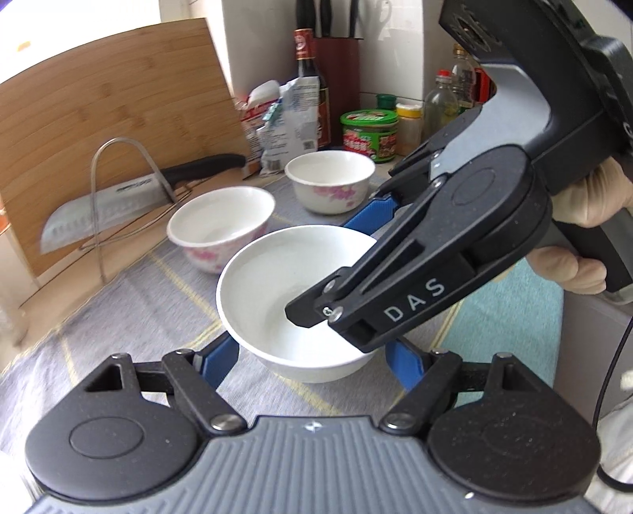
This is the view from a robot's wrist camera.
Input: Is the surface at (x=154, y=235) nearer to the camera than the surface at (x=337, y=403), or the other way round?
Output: the surface at (x=337, y=403)
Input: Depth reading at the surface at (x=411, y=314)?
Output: 3.5 in
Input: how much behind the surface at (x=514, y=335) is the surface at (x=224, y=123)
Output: 6.8 in
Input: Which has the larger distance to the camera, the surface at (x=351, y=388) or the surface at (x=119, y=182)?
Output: the surface at (x=119, y=182)
